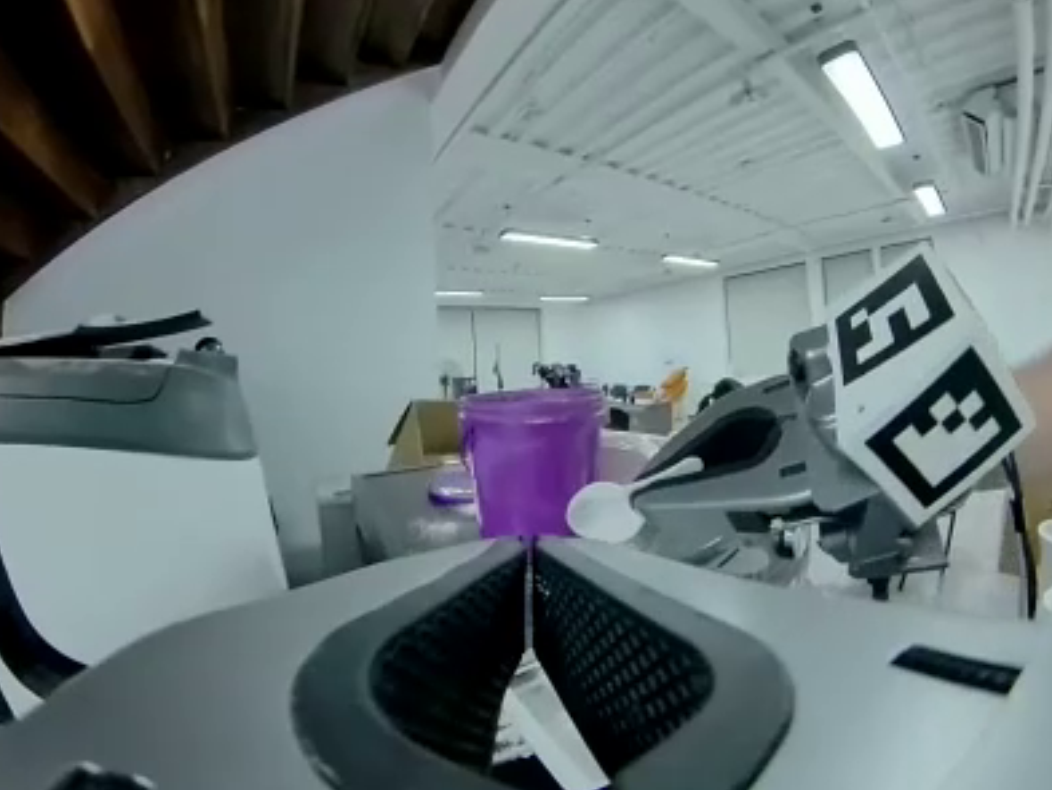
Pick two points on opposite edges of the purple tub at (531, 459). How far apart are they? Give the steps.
Physical size ~ 13.3 cm
Opposite edges: (467, 467), (598, 456)
Size in the image = sqrt((598 - 467)**2 + (467 - 456)**2) = 131 px
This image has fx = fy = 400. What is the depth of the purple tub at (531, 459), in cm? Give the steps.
Depth = focal length * physical size / size in the image = 400 * 13.3 / 131 = 40.6 cm
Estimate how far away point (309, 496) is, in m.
1.53
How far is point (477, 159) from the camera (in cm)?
288.2
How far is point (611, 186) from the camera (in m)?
3.39
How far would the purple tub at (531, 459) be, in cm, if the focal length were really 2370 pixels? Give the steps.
Depth = focal length * physical size / size in the image = 2370 * 13.3 / 131 = 240.6 cm
